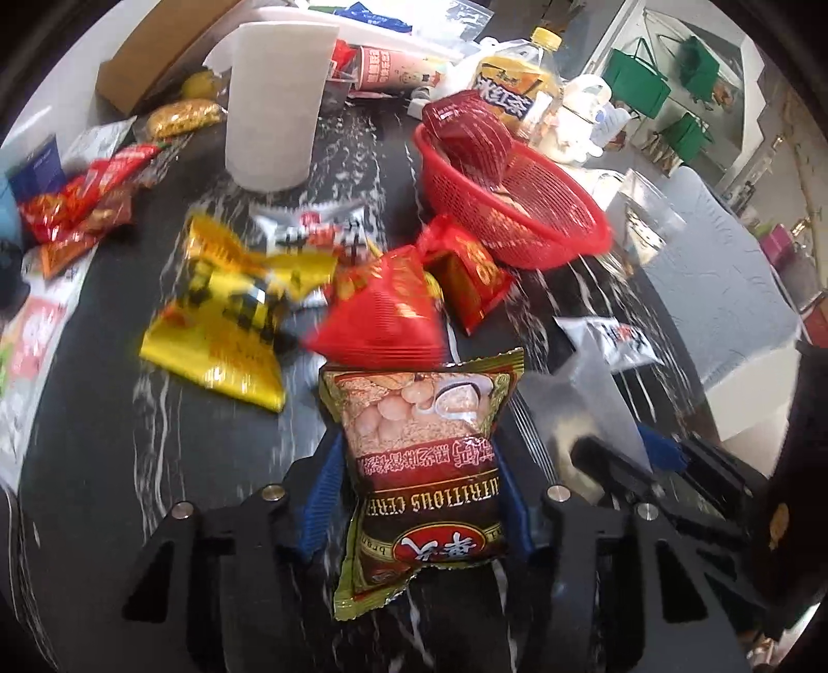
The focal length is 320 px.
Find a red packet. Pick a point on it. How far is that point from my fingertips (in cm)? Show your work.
Where the fingertips would meet: at (411, 433), depth ≈ 13.1 cm
Red packet: at (472, 283), depth ≈ 16.8 cm
Forward = object depth - fingertip depth = 16.8 - 13.1 = 3.7 cm
Right of the fingertips ≈ 3.3 cm
Down from the fingertips ≈ -7.1 cm
Distance = √(forward² + right² + down²) = √(3.7² + 3.3² + (-7.1)²) = 8.7 cm
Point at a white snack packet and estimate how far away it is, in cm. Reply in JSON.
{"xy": [625, 347], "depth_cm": 18.8}
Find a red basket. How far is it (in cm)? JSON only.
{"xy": [567, 225], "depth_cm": 25.7}
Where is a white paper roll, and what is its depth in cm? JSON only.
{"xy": [271, 141], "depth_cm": 16.5}
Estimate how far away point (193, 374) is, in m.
0.110
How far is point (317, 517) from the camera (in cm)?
7.3
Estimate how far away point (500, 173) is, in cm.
19.7
